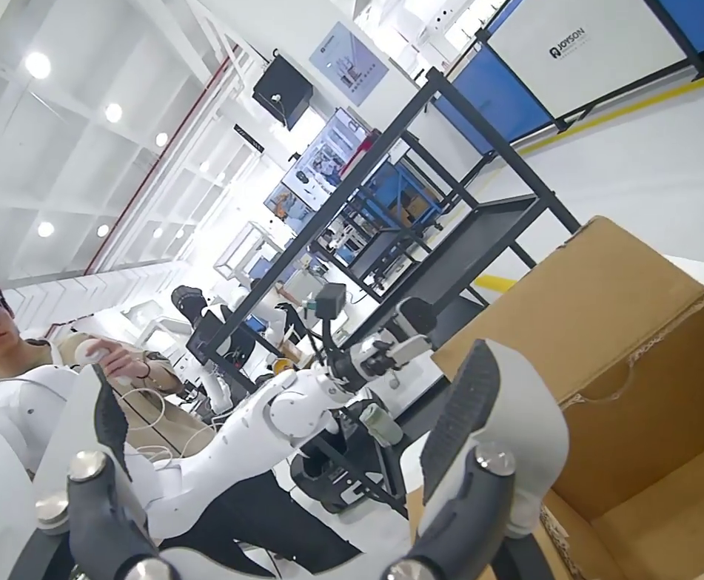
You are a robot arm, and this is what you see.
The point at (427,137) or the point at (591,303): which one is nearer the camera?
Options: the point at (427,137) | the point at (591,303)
the point at (591,303)
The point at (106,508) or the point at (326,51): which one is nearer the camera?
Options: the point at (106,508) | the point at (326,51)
the point at (106,508)
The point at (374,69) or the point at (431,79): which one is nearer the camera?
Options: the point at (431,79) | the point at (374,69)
the point at (431,79)
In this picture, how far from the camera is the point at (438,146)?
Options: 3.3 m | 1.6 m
3.3 m
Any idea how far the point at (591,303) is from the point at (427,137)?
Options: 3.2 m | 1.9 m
3.2 m
